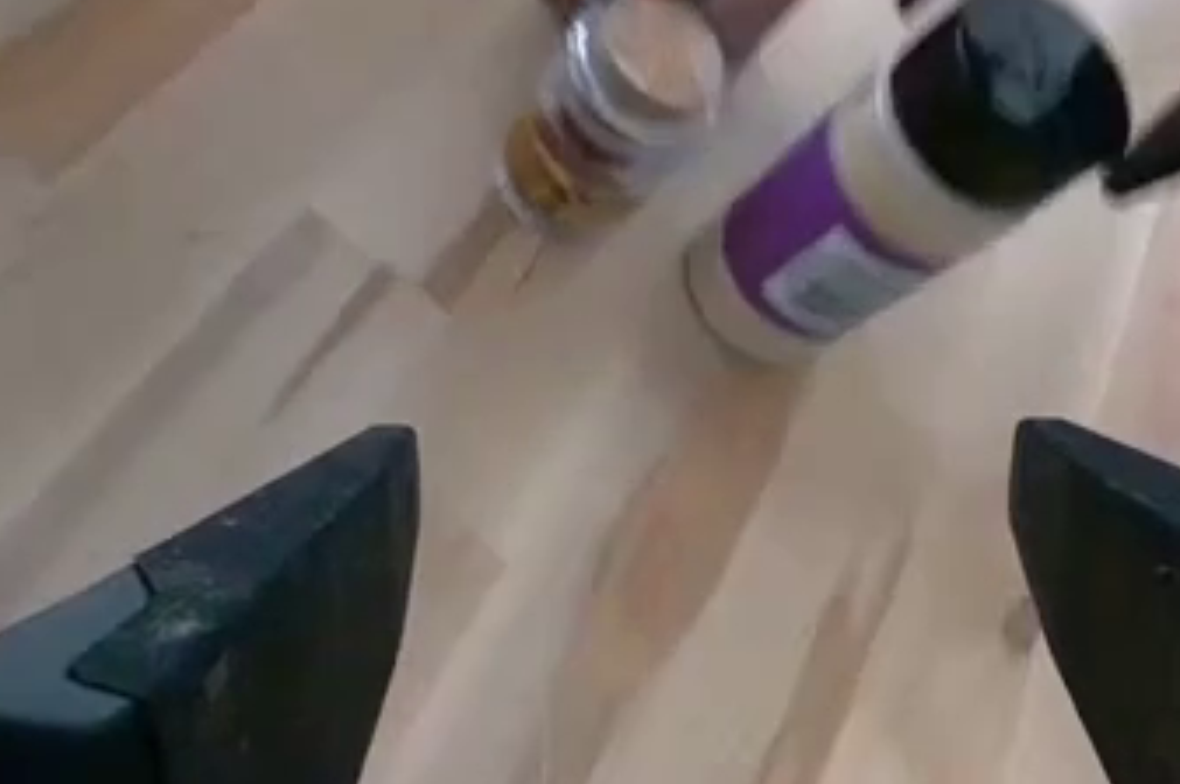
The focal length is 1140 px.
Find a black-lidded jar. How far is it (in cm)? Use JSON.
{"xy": [877, 201], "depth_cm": 24.0}
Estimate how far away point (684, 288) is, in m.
0.306
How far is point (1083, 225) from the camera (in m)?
0.385
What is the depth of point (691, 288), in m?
0.303
